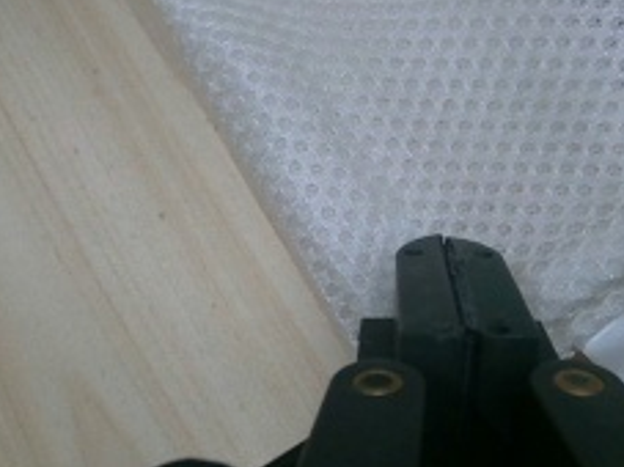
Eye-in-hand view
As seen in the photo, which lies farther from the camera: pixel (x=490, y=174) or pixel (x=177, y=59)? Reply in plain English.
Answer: Between pixel (x=490, y=174) and pixel (x=177, y=59), the greater distance from the camera belongs to pixel (x=177, y=59).
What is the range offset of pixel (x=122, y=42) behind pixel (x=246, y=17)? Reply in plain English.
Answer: The distance from the camera to pixel (x=122, y=42) minus the distance to pixel (x=246, y=17) comes out to 0.023m.
